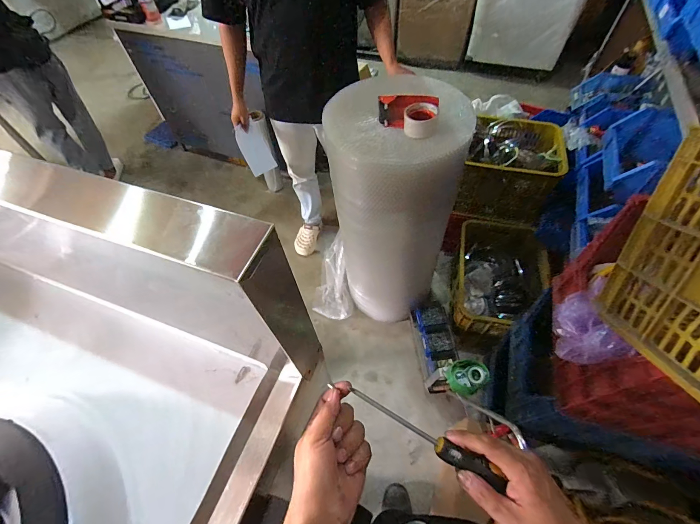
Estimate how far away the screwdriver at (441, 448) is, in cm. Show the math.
Opposite edges: (350, 391), (507, 480)
Physical span across the line of sight ≈ 21.1 cm
Span in the image = √((507 − 350)² + (480 − 391)²) = 180 px
Focal length ≈ 320 px
Distance = focal length × physical span / span in the image = 320 × 21.1 / 180 = 37.5 cm
